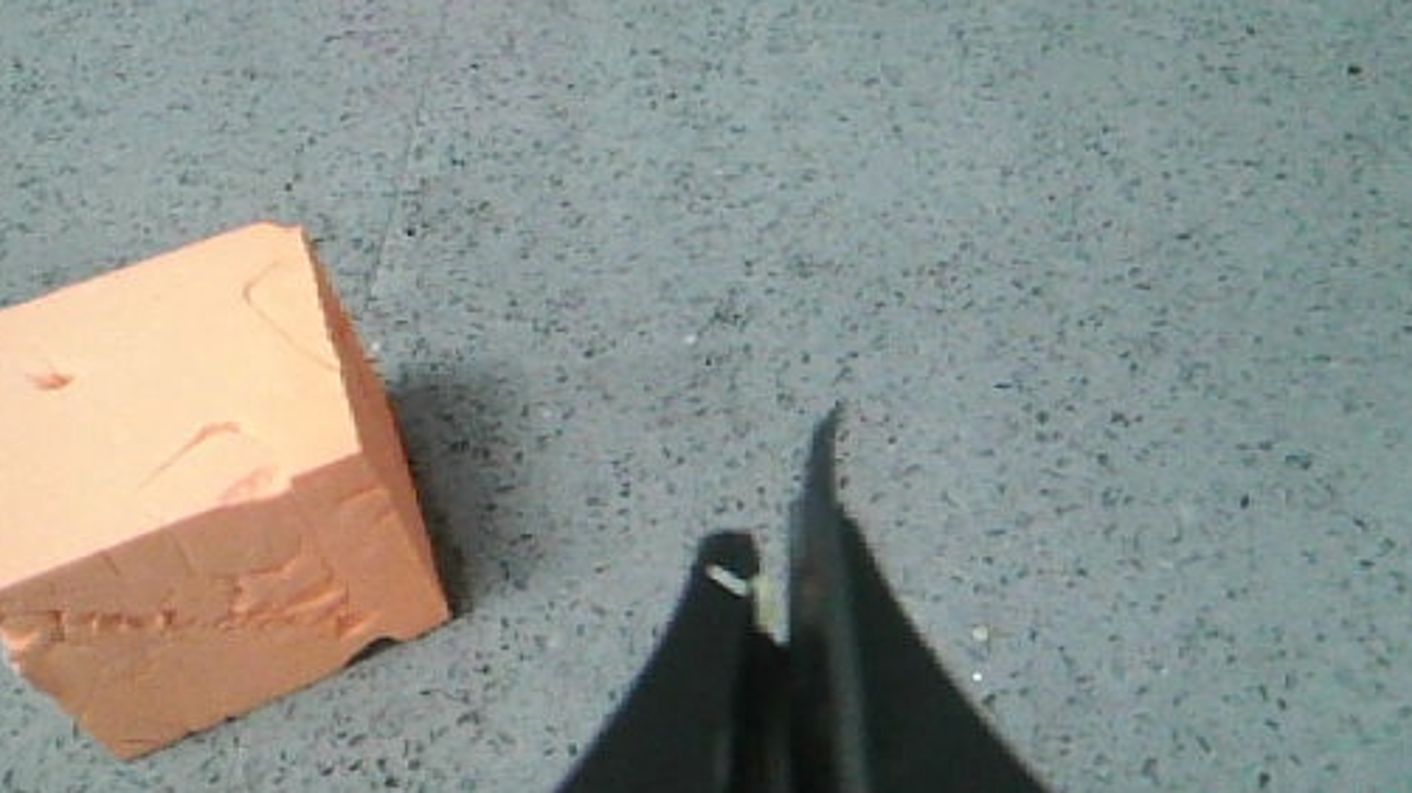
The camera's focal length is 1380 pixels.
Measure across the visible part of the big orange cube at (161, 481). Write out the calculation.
True size ~ 8.2 cm
Endpoints: (91, 279), (240, 709)
Size in the image = sqrt((240 - 91)**2 + (709 - 279)**2) = 455 px
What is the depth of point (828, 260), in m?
0.32
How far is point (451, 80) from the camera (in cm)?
37.3
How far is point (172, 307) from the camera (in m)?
0.24
